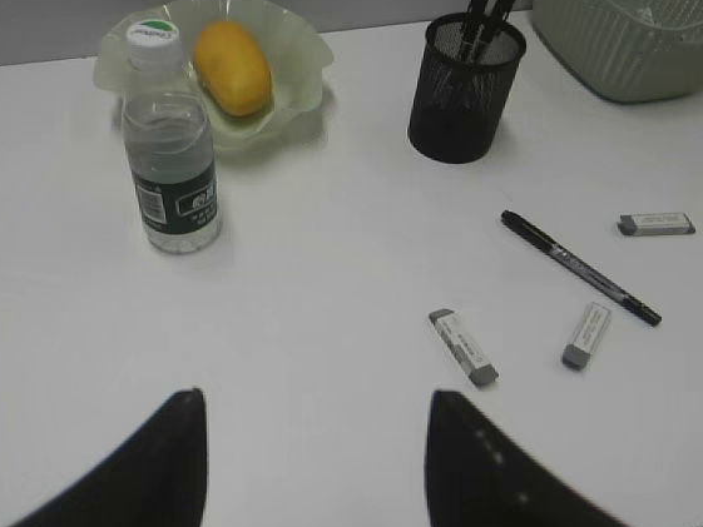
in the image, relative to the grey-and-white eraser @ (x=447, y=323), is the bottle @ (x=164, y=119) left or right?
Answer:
left
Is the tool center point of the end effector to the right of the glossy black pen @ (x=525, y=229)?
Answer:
no
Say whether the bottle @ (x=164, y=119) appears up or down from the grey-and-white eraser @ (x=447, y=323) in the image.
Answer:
up
